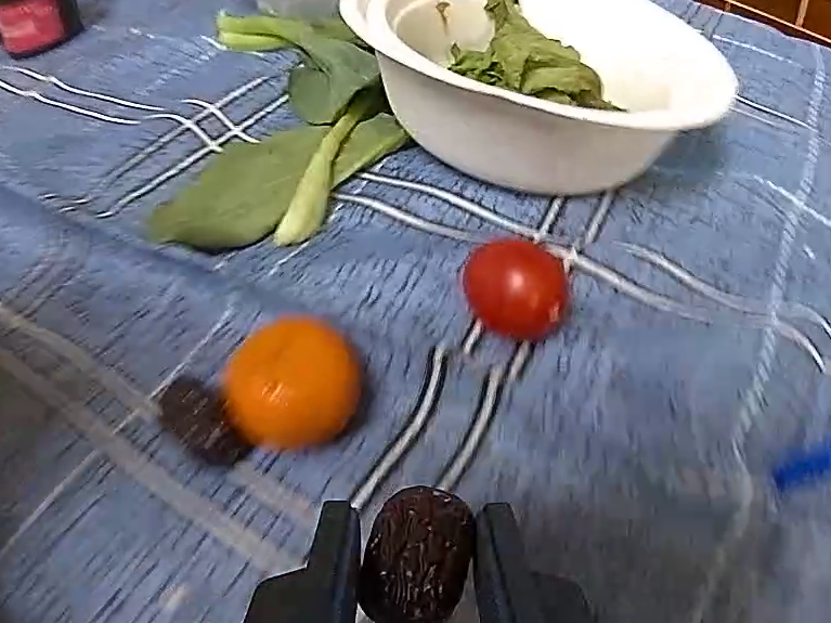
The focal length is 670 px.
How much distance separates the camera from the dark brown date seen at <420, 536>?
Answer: 11.3 centimeters.
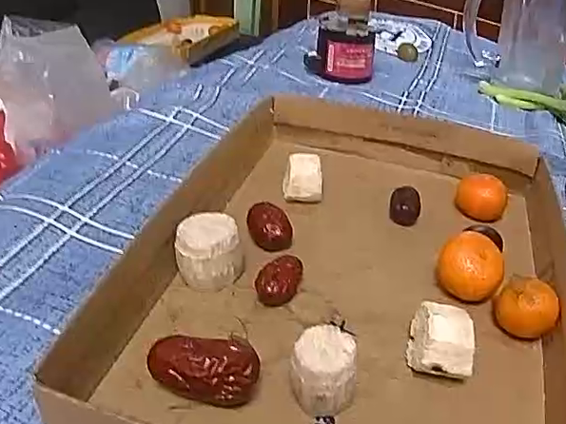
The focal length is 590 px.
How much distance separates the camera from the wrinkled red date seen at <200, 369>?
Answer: 22.6 centimeters.
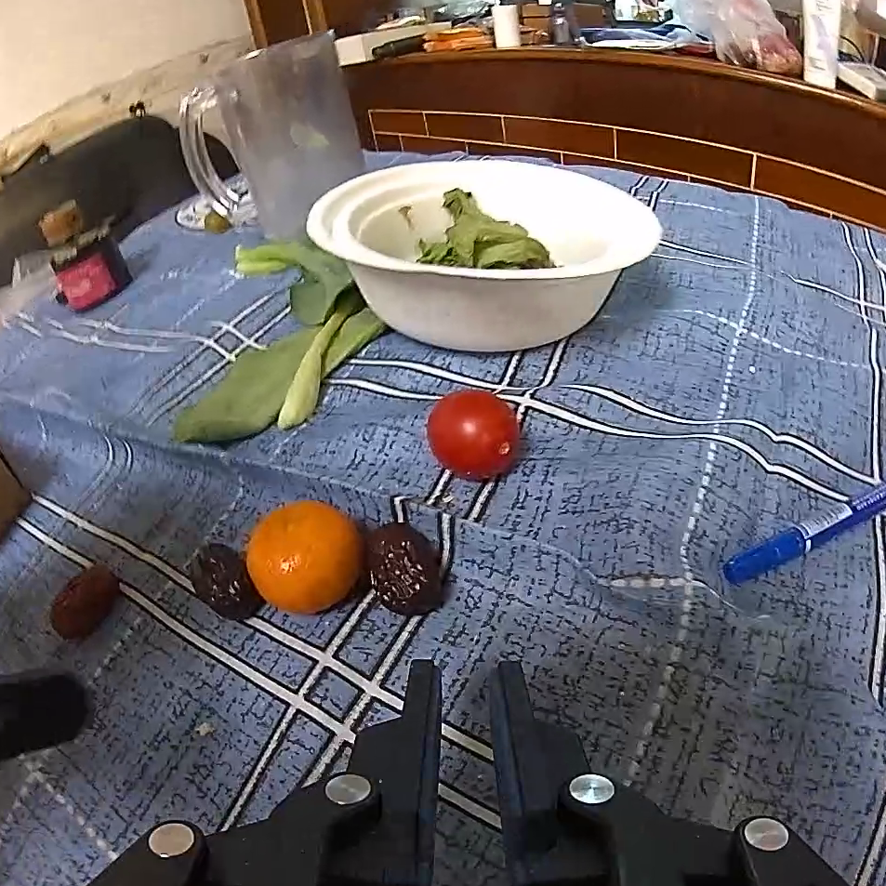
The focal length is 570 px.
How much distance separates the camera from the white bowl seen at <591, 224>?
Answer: 23.6 centimeters.
